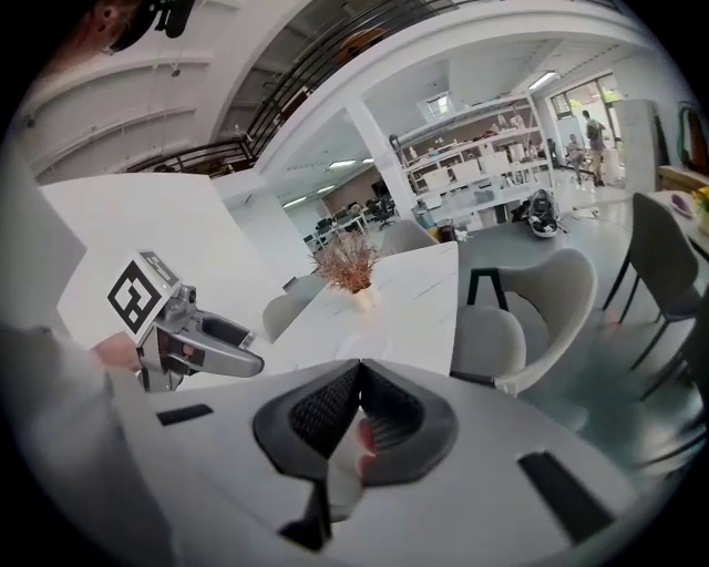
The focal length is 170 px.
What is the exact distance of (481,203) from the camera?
1.848m

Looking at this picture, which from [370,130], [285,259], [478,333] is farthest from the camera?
[285,259]

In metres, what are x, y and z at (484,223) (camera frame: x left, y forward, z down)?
(-1.829, 2.054, -0.830)

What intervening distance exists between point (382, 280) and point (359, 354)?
34.6 centimetres

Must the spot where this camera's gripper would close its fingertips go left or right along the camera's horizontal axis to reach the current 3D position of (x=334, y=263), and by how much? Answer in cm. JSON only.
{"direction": "left", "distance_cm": 6.6}

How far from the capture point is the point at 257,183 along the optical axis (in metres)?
2.816

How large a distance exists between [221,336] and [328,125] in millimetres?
3113

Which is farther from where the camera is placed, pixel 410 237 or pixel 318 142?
pixel 318 142

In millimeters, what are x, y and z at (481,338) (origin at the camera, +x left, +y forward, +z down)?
(-465, 541, 223)

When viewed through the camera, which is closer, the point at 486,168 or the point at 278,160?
the point at 486,168

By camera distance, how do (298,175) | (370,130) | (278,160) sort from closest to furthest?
1. (370,130)
2. (278,160)
3. (298,175)

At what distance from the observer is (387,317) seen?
0.488 m

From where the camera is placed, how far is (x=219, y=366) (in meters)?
0.131

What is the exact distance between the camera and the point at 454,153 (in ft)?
5.220

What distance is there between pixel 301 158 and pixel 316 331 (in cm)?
391.9

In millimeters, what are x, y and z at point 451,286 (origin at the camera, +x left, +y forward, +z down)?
(-270, 457, 18)

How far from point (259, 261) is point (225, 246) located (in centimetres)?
33.8

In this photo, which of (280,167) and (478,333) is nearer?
(478,333)

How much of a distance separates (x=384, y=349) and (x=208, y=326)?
0.356 m

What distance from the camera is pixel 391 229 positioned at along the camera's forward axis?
1178 mm

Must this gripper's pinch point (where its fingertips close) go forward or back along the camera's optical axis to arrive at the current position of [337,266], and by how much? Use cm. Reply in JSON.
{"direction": "forward", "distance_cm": 37.5}

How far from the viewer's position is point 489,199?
1771mm

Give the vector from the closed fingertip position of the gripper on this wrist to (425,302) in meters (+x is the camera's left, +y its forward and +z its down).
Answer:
(-0.196, 0.350, 0.012)

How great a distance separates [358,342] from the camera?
447 mm

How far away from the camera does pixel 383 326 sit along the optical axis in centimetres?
46.3

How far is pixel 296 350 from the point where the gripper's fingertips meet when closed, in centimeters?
54.3

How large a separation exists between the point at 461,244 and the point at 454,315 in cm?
208.4
